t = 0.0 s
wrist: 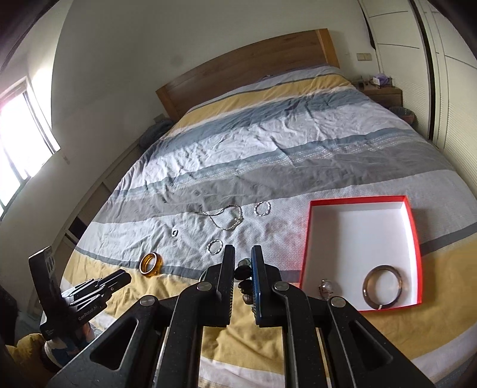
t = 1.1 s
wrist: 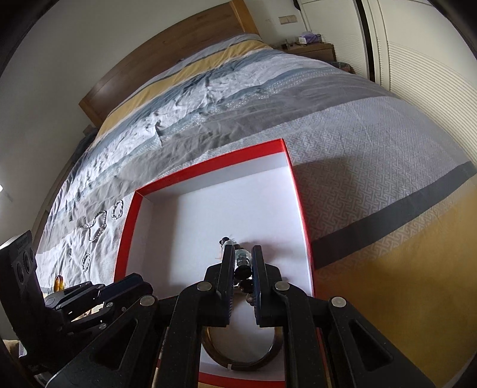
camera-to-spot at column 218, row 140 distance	279 millimeters
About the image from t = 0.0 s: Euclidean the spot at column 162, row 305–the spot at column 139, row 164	1349 millimeters
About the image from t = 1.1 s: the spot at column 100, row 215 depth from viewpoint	332 millimeters
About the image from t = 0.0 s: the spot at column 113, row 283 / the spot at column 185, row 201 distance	421 millimeters
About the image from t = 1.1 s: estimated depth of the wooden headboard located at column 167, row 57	1095 millimeters
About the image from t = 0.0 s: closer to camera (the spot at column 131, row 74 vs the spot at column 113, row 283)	the spot at column 113, row 283
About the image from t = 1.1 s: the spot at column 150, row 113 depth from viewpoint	700 millimeters
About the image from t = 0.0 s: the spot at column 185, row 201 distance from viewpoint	599 millimeters
